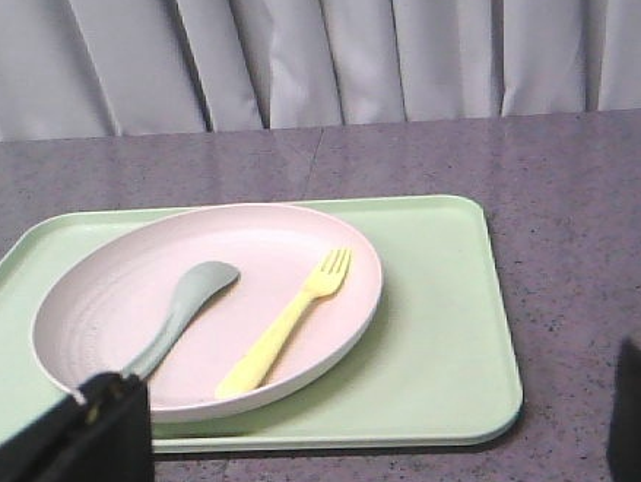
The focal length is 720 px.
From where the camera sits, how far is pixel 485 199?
61.3cm

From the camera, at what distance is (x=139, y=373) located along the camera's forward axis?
0.450 m

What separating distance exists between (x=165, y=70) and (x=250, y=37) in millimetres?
98

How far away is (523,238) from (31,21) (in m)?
0.560

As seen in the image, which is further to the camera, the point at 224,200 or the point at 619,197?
the point at 224,200

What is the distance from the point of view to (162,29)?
0.757 meters

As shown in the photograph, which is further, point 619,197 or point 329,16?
point 329,16

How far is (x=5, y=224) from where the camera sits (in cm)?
67.3

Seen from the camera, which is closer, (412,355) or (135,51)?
(412,355)

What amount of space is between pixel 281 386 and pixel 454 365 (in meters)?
0.108

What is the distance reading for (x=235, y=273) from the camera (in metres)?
0.527

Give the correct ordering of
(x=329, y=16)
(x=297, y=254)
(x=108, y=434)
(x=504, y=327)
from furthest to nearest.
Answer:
(x=329, y=16)
(x=297, y=254)
(x=504, y=327)
(x=108, y=434)

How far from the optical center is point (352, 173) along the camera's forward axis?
0.686 metres

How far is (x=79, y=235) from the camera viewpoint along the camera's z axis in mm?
631

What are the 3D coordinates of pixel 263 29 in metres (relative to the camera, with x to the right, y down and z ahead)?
(-0.060, -0.223, 0.761)

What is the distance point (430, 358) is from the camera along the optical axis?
1.440ft

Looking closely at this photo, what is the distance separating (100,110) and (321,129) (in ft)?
0.831

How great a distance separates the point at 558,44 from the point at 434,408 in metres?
0.470

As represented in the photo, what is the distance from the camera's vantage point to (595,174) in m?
0.628

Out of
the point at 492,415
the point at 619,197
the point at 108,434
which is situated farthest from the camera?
the point at 619,197

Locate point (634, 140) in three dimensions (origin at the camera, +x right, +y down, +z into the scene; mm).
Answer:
(302, -96, 678)

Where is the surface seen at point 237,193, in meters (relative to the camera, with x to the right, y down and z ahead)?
(-0.077, -0.044, 0.675)

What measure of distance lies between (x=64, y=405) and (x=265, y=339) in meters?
0.363
